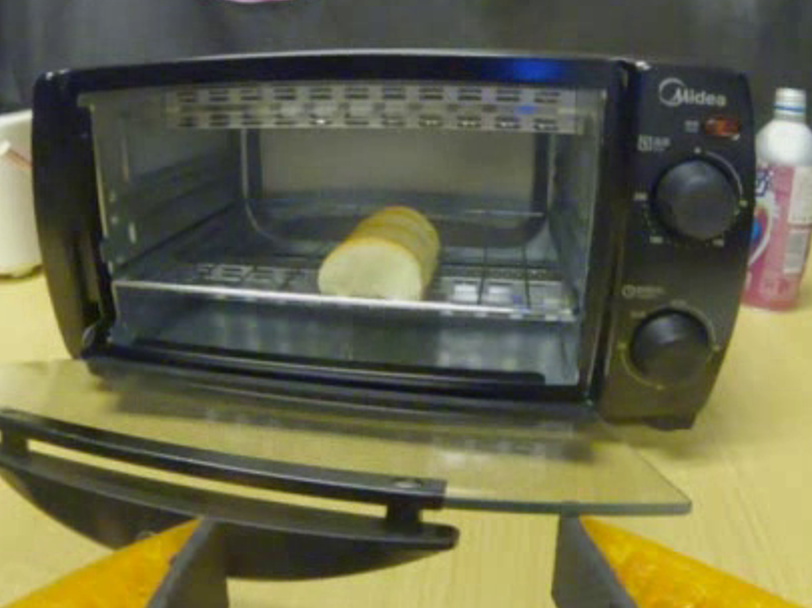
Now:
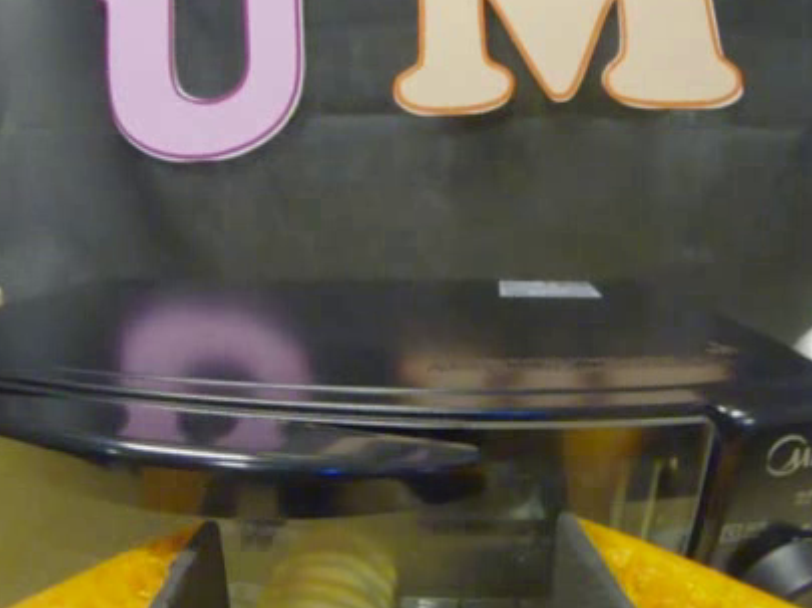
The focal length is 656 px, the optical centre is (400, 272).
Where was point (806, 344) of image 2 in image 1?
[765, 130]
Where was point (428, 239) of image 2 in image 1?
hidden
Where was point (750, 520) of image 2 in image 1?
[651, 129]
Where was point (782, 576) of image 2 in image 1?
[679, 172]
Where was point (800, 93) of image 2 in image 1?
out of view
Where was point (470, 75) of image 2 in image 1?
out of view
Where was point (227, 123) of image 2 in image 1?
out of view
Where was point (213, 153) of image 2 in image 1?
out of view
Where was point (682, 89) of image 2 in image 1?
out of view
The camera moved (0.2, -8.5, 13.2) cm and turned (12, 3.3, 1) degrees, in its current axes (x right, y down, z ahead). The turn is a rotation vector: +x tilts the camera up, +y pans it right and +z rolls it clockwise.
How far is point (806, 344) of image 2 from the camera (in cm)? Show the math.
Same point in image 1: (765, 130)
Lens distortion: too large to triangulate
Estimated depth ≈ 37.2 cm
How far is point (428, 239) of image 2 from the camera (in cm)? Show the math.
Same point in image 1: hidden, so can't triangulate
Estimated depth ≈ 64.3 cm
